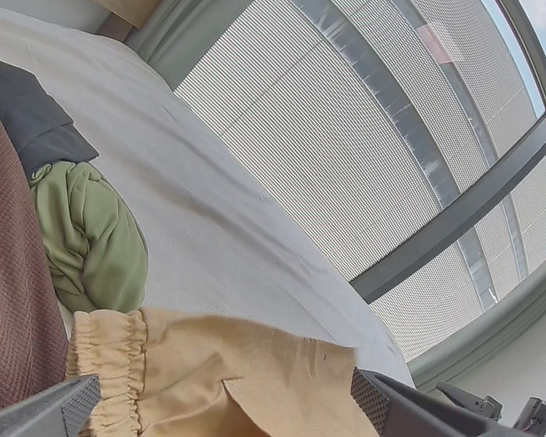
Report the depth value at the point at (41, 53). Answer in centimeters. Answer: About 28.8 centimeters.
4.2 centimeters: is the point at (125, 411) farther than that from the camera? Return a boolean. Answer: True
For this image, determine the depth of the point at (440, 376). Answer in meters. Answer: About 1.559 meters.
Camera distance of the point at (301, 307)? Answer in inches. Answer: About 19.4 inches.
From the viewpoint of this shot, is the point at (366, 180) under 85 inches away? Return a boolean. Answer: True
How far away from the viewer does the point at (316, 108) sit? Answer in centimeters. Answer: About 113.4 centimeters.
